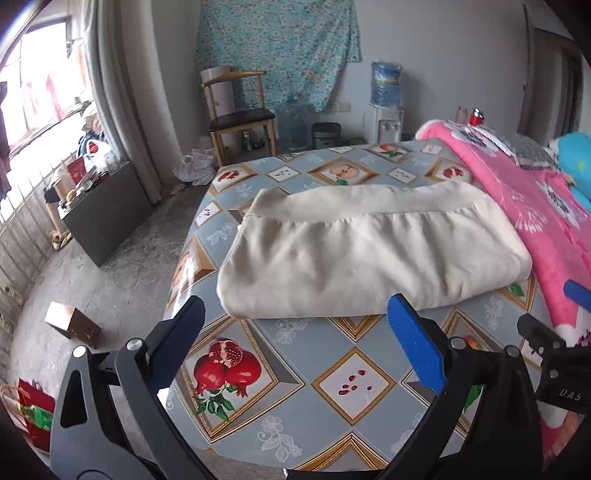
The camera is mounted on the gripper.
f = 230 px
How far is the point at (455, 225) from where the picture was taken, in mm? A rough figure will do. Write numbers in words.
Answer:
Three hundred twenty-three millimetres.
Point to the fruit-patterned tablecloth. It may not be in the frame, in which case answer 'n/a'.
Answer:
(296, 370)
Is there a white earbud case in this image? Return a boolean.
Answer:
False
